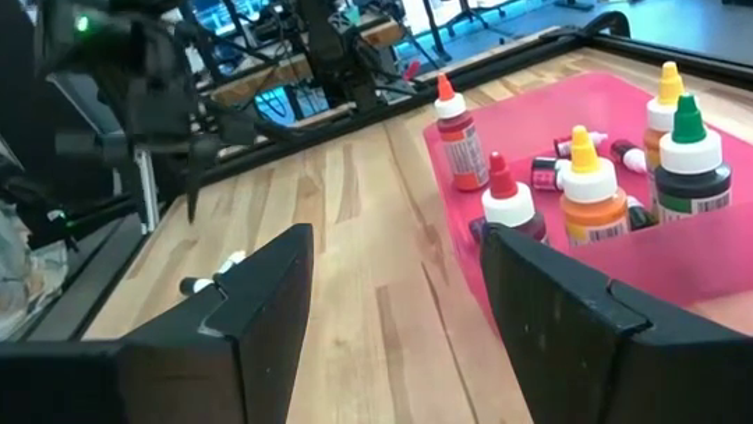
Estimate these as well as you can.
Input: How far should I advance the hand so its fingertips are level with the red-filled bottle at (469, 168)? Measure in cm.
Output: Along where the gripper points, the separation between its tips and the red-filled bottle at (469, 168) is 32.2 centimetres.
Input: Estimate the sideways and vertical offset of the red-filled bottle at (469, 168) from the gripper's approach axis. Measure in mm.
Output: The in-plane displacement from the gripper axis to the red-filled bottle at (469, 168) amounts to 91 millimetres right and 95 millimetres down.
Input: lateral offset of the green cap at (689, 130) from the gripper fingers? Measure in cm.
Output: Centering the tool tip on the green cap at (689, 130) calls for a sideways translation of 15.7 centimetres right.
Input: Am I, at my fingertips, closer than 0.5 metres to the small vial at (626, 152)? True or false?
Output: true
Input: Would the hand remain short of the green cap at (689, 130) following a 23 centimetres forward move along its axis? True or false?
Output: false
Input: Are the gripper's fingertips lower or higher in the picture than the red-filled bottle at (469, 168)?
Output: The gripper's fingertips are lower in the picture.
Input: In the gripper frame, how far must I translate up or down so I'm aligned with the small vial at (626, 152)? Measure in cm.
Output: The up/down offset of the small vial at (626, 152) from the tool axis, in gripper coordinates, is 6.5 centimetres down.
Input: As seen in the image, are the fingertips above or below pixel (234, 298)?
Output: In the image, the fingertips are above pixel (234, 298).
